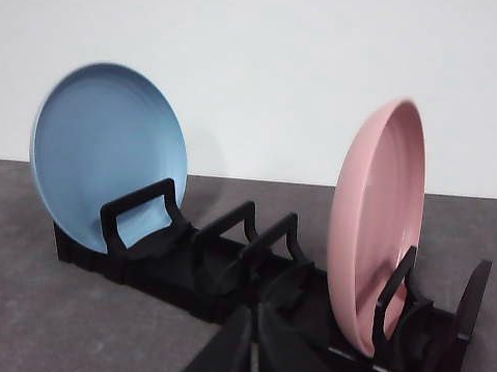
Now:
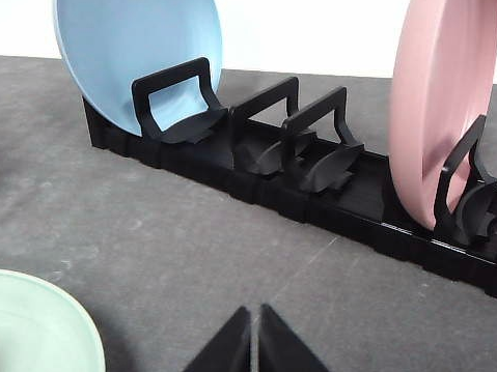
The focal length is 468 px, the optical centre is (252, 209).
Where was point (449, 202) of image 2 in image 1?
[387, 328]
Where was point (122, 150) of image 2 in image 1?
[88, 265]
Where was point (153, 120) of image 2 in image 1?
[119, 238]
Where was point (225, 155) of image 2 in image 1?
[186, 275]
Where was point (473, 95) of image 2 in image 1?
[406, 224]
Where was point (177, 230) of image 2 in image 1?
[138, 353]
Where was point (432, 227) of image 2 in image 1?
[370, 355]
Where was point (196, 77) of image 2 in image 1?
[162, 195]
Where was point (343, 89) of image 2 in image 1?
[294, 215]
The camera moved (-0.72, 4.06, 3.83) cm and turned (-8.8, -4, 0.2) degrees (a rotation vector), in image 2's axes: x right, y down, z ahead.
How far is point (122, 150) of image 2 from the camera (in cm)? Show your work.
Same point in image 1: (88, 265)
Lens distortion: small
Without the rotation = (88, 265) rotated by (8.8, 4, -0.2) degrees = (125, 193)
Disparity in y = 193 - 150 = 43 px
Pixels from centre = 193 - 209 = -16 px
Depth = (focal length × move down - pixels from centre × move ahead) / disparity = (468 × 4.06 - (-16) × 3.83) / 43 = (1900.08 - (-61.28)) / 43 = 1961.36 / 43 = 45.6 cm
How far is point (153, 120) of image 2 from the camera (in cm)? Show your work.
Same point in image 1: (119, 238)
Lens distortion: small
Without the rotation = (119, 238) rotated by (8.8, 4, -0.2) degrees = (153, 166)
Disparity in y = 166 - 120 = 46 px
Pixels from centre = 166 - 209 = -43 px
Depth = (focal length × move down - pixels from centre × move ahead) / disparity = (468 × 4.06 - (-43) × 3.83) / 46 = (1900.08 - (-164.69)) / 46 = 2064.77 / 46 = 44.9 cm
